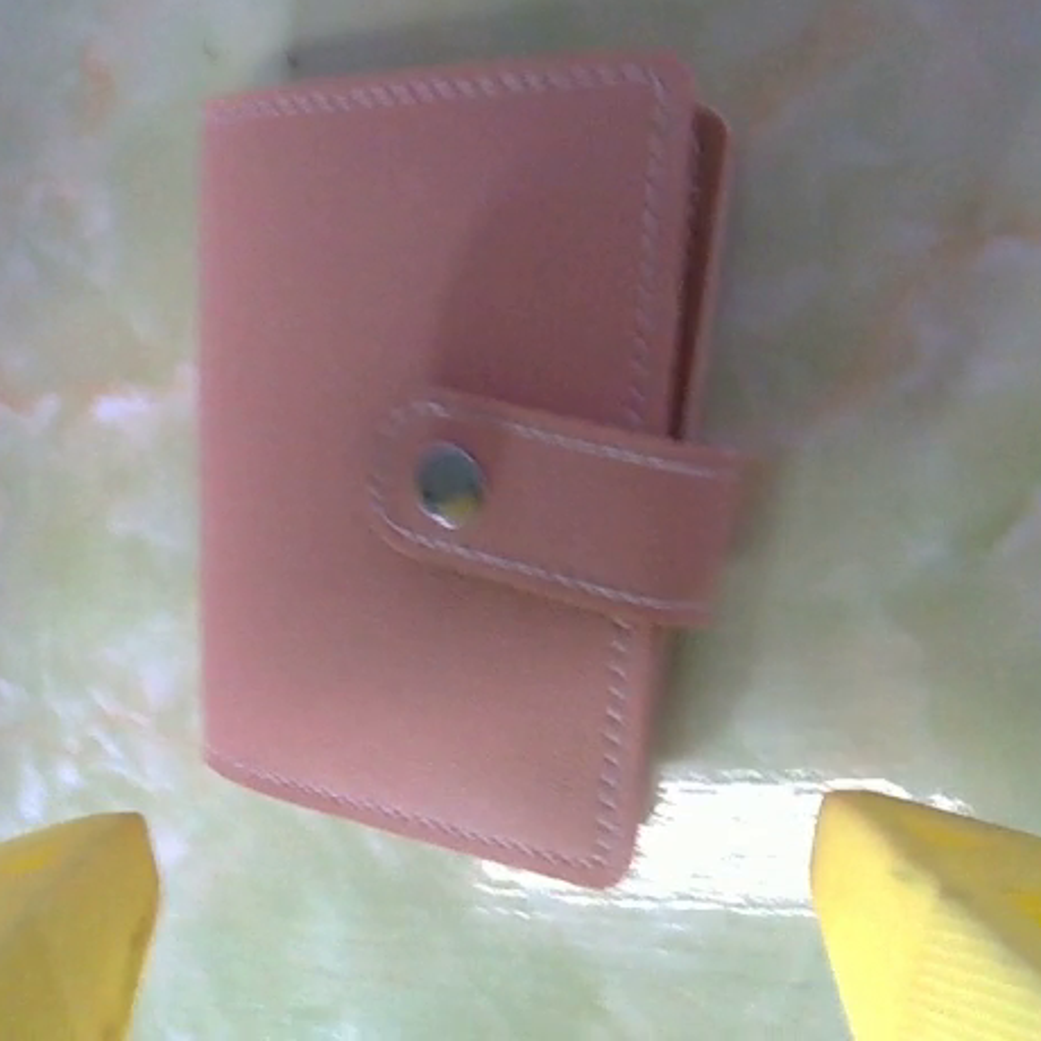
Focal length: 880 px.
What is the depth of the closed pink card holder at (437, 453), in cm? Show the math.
Real size ≈ 10.3 cm
Edges: (463, 68), (473, 853)
Size in the image = sqrt((473 - 463)^2 + (853 - 68)^2) = 785 px
Depth = focal length * real size / size in the image = 880 * 10.3 / 785 = 11.5 cm
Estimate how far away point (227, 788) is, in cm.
16.8
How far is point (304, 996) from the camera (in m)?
0.17
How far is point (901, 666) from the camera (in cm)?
11.2
